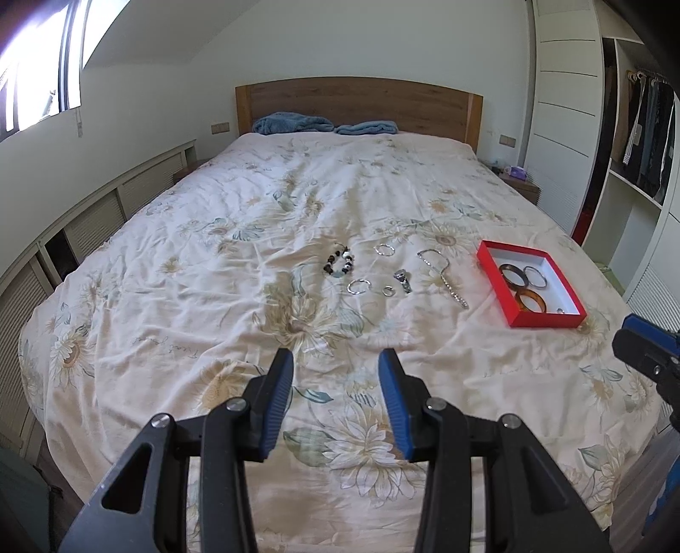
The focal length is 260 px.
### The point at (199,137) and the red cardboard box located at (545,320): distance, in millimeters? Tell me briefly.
About 2471 millimetres apart.

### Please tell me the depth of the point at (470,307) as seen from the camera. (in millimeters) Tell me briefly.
The camera is 404 millimetres from the point at (470,307).

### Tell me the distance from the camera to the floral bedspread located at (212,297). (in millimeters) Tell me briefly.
It's about 393 millimetres away.

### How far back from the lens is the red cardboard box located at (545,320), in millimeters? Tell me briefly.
The depth is 344 millimetres.

